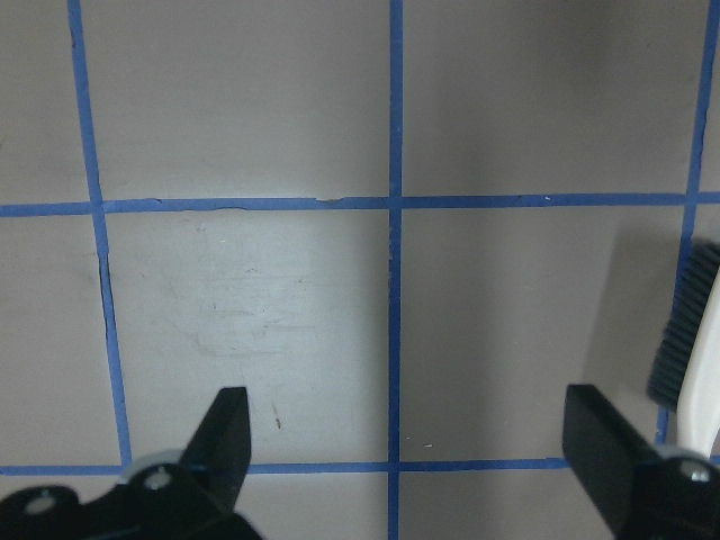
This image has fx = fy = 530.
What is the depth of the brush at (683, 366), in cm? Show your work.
Real size: about 14.3 cm
Edge pixels: (683, 270), (683, 447)
Size in pixels = 447 - 270 = 177 px
Depth = focal length * real size / size in pixels = 530 * 14.3 / 177 = 42.8 cm
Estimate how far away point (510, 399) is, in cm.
46.1
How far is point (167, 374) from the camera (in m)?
0.452
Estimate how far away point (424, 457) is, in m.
0.471
